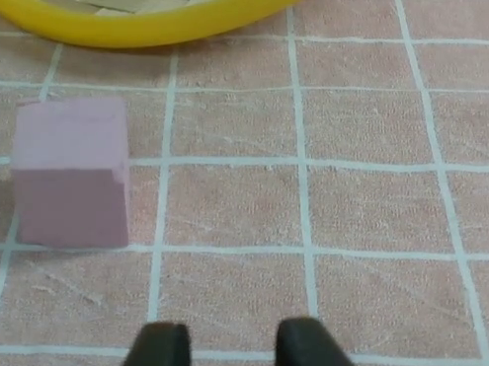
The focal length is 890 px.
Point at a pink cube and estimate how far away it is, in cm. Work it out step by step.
Position in the image: (71, 163)
Opposite edges: (69, 100), (72, 248)
Span in pixels = √((72 − 69)² + (248 − 100)²) = 148 px
True span ≈ 4.7 cm
Depth = focal length × true span / span in pixels = 890 × 4.7 / 148 = 28.3 cm
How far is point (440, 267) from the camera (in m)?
0.278
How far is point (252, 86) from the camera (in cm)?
34.7
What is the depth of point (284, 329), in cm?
11.0
